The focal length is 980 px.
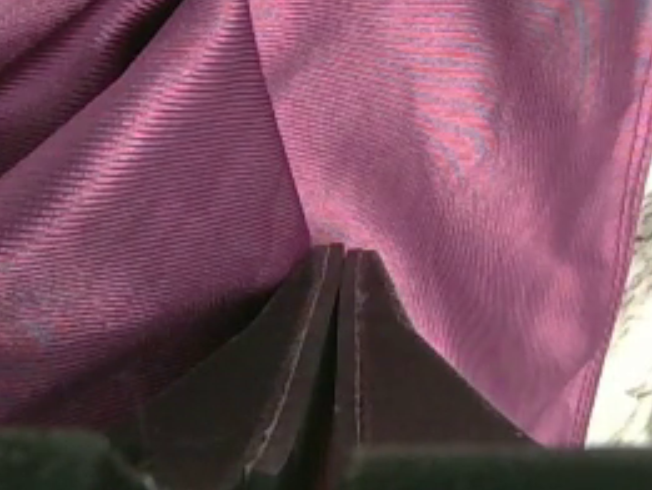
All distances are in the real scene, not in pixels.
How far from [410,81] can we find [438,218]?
0.030 m

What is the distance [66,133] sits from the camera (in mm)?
105

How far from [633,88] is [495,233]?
53 millimetres

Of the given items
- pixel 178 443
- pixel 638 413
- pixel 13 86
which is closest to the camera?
pixel 178 443

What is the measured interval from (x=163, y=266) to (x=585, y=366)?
153 mm

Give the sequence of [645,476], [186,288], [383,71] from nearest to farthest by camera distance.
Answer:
[645,476]
[186,288]
[383,71]

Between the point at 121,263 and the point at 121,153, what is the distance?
1.4 centimetres

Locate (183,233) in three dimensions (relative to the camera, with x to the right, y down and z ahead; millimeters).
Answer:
(-17, -2, 120)

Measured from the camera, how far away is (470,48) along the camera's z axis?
163mm

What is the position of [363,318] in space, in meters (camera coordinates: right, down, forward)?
(0.004, 0.008, 0.113)

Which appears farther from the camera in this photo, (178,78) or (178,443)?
(178,78)

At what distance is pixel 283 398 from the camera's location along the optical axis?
9.0cm

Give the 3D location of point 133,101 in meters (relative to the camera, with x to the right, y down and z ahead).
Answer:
(-0.021, -0.016, 0.107)

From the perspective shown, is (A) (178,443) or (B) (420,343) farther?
(B) (420,343)

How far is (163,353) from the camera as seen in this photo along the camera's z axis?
126 millimetres

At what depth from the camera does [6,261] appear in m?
0.100

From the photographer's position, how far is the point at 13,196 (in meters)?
0.101

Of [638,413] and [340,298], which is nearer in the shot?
[340,298]

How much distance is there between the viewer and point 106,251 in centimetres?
11.0

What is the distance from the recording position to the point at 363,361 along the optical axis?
99 millimetres

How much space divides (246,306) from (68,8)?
5.0 centimetres

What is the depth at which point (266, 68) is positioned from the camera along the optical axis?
0.422 ft
